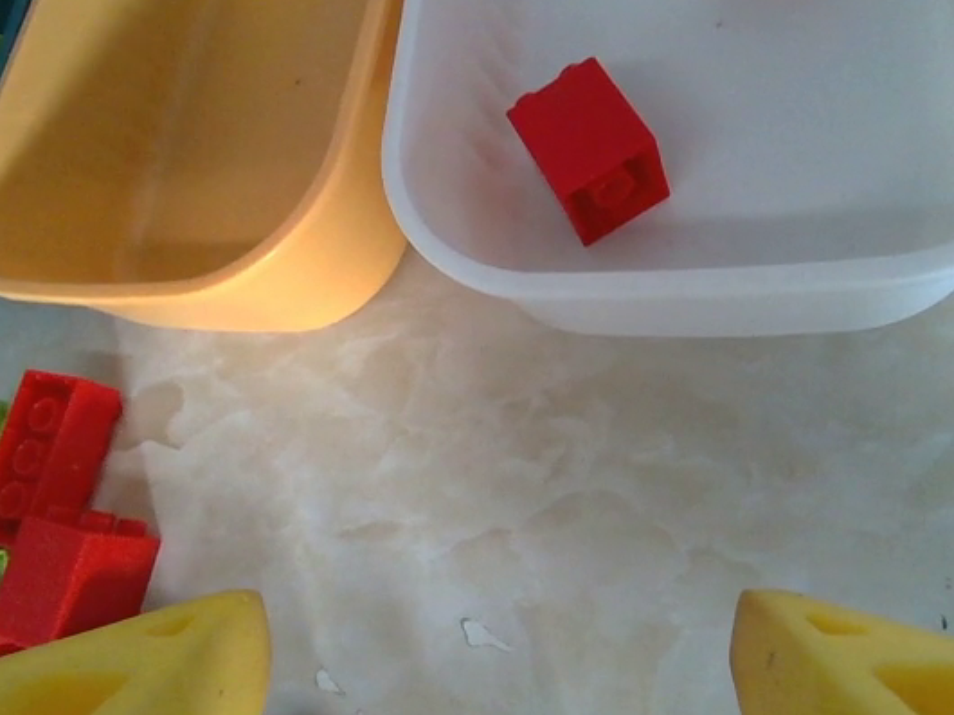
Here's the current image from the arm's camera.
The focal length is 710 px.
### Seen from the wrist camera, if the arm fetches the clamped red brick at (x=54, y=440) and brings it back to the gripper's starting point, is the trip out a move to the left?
Yes.

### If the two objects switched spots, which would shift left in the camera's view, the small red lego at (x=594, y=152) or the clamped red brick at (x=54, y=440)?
The small red lego.

